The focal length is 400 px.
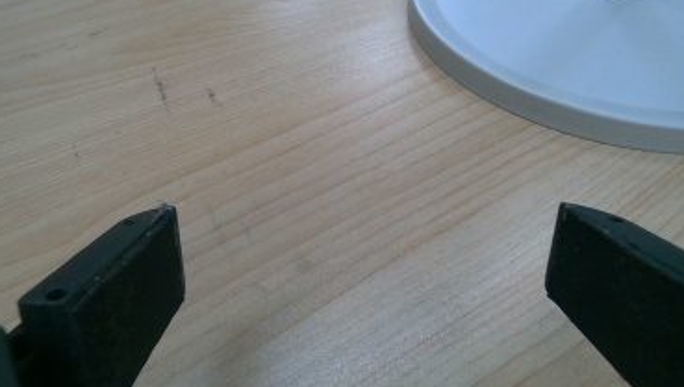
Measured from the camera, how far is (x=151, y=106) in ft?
0.607

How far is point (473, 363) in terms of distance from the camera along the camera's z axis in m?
0.115

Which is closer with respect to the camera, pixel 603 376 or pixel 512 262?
pixel 603 376

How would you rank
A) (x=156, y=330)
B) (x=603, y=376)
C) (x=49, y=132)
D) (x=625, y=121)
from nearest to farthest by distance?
(x=156, y=330) → (x=603, y=376) → (x=625, y=121) → (x=49, y=132)

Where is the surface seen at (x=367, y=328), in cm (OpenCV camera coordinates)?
(0.8, 4.1, 12.1)

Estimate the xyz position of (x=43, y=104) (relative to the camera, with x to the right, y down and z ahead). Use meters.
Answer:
(-0.146, -0.043, 0.188)

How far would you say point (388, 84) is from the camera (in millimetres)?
190

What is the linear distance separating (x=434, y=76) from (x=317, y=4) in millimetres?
91

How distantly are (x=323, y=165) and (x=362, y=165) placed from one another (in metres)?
0.015

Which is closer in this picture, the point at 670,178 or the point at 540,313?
the point at 540,313

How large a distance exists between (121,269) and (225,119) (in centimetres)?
12.1

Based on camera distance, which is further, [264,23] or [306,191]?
[264,23]

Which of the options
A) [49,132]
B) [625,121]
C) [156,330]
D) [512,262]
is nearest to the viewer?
[156,330]

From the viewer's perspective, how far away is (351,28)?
0.219m

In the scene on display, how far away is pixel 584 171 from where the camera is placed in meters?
0.156

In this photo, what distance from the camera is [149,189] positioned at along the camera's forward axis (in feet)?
0.509

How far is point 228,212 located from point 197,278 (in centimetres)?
2.8

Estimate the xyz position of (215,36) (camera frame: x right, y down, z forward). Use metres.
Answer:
(-0.070, -0.087, 0.219)

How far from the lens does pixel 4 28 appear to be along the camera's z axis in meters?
0.232

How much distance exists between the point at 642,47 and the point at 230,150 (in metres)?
0.185

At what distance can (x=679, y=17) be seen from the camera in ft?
0.640

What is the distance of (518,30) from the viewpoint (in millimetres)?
195

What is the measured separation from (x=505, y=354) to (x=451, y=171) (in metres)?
0.069
